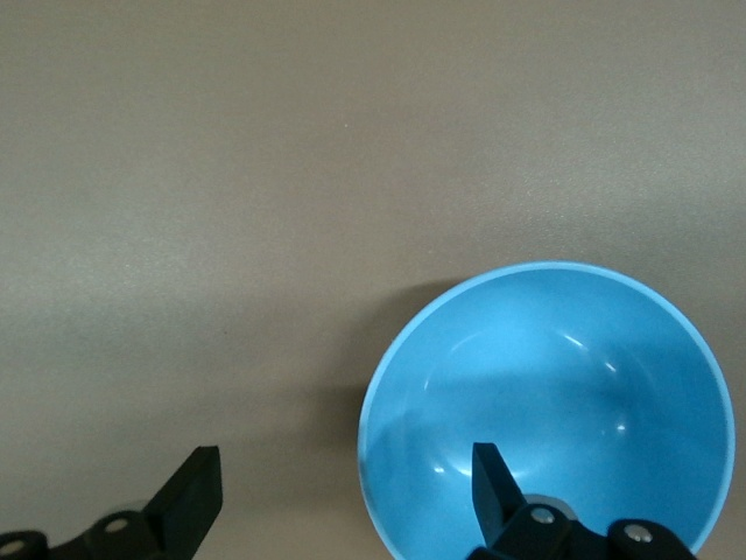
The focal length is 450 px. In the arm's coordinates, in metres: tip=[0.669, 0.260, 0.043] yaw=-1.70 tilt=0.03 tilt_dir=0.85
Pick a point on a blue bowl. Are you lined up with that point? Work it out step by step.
Blue bowl: at (565, 364)
Spot straight below the gripper: (357, 408)
Gap right in the picture: about 0.096 m
Gap up in the picture: about 0.021 m
Picture right, in the arm's axes = (cos(yaw), sin(yaw)) = (cos(-1.70), sin(-1.70)) = (-0.129, -0.992)
Picture up, in the arm's axes = (-sin(yaw), cos(yaw)) = (0.992, -0.129)
Move = gap right * picture right + gap up * picture up = 0.096 * (-0.129, -0.992) + 0.021 * (0.992, -0.129) = (0.008, -0.098) m
Goal = tip + move = (0.669, 0.260) + (0.008, -0.098) = (0.677, 0.162) m
Distance to move = sqrt(0.008^2 + (-0.098)^2) = 0.098 m
Lined up (within 0.02 m)? 0.098 >= 0.02, so no
